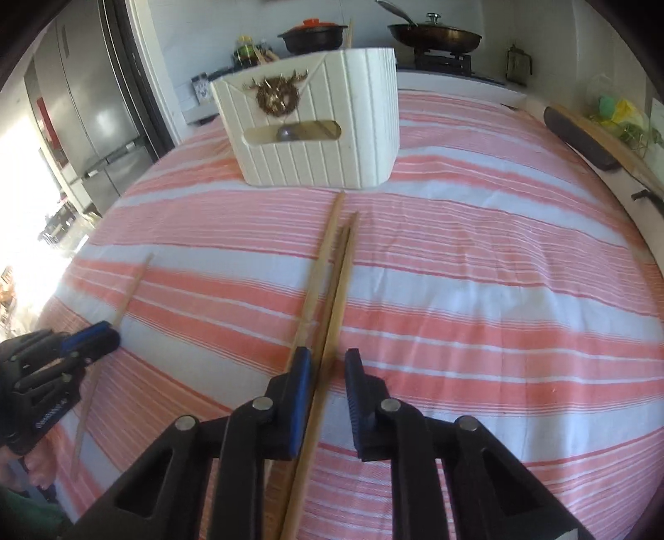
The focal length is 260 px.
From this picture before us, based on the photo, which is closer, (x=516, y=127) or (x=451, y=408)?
(x=451, y=408)

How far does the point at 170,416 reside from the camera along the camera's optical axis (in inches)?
4.56

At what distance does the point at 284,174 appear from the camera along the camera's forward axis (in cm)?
22.4

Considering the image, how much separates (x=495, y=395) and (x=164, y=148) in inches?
39.92

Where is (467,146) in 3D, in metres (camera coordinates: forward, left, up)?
(0.243, -0.170, 0.172)

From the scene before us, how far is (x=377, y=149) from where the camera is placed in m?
0.185

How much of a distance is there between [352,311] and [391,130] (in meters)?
0.176

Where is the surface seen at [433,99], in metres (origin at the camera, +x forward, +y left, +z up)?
(0.406, -0.228, 0.404)

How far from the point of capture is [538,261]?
0.457 ft

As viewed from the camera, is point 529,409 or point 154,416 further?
point 154,416

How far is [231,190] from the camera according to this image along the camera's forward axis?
9.96 inches

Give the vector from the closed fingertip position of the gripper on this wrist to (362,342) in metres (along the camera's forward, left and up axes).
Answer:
(0.002, -0.017, 0.008)

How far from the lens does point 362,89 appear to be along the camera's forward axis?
14.0cm

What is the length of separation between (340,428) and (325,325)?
0.184 ft

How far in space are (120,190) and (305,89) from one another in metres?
1.290

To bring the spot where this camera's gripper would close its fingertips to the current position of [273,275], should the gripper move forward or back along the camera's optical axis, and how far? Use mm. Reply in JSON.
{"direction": "forward", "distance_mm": 39}

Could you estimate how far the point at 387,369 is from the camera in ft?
0.396

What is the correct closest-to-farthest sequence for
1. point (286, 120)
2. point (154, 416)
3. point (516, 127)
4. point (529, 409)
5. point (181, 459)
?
point (181, 459)
point (529, 409)
point (154, 416)
point (286, 120)
point (516, 127)

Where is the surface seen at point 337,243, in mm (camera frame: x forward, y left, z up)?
(175, -7, 30)

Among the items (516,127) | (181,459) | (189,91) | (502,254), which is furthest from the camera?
(189,91)

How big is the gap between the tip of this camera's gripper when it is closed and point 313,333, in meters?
0.017

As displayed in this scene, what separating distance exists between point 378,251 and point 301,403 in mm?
115

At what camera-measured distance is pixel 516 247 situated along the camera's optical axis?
0.490 feet

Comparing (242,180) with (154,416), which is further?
(242,180)

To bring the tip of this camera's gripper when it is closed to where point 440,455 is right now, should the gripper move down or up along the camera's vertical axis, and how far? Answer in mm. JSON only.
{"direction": "down", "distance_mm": 18}

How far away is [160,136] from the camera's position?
61.3cm

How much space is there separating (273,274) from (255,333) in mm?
44
